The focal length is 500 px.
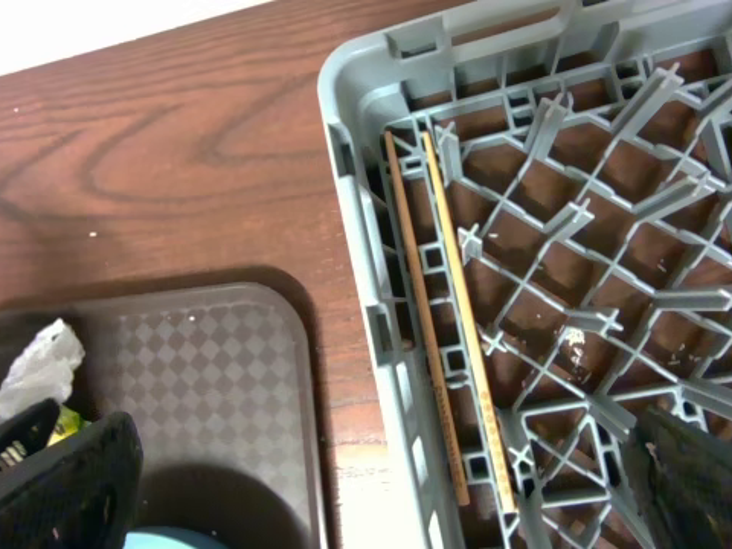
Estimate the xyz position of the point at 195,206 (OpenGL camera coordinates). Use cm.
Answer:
(-12.8, 5.1, -37.5)

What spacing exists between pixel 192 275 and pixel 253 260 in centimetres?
5.0

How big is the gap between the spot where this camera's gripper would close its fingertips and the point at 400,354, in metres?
0.164

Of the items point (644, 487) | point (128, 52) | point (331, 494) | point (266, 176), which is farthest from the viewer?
point (128, 52)

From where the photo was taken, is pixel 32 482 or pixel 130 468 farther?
pixel 130 468

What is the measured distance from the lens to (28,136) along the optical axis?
1.352ft

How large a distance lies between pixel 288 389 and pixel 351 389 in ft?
0.146

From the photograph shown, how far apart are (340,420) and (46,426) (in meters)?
0.197

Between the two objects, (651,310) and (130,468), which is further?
(651,310)

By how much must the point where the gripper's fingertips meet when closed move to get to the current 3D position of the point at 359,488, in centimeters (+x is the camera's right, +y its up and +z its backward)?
(-0.6, -11.0, -24.0)

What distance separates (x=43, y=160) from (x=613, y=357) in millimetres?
454

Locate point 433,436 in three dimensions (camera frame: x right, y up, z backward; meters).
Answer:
(0.040, -0.094, -0.287)

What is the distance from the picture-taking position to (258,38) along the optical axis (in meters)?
0.373

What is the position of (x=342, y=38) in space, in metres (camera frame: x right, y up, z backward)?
(-0.017, 0.172, -0.359)

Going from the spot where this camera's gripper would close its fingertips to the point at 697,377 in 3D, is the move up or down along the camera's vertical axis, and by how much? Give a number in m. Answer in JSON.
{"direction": "down", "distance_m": 0.025}

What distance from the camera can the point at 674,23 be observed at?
0.873 feet

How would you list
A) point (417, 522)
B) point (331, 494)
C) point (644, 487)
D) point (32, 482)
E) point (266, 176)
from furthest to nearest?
1. point (266, 176)
2. point (331, 494)
3. point (417, 522)
4. point (644, 487)
5. point (32, 482)

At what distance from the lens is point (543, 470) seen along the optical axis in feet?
0.978

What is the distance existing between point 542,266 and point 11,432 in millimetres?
349

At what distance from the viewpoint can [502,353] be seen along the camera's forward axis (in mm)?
311

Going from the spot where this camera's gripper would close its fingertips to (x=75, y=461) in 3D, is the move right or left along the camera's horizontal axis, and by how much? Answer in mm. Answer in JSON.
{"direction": "left", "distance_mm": 45}

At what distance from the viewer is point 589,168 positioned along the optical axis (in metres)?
0.308

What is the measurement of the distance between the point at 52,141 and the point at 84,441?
41.4 cm

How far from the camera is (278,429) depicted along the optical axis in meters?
0.347

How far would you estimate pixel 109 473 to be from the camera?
0.274 ft

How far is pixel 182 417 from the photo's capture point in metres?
0.364
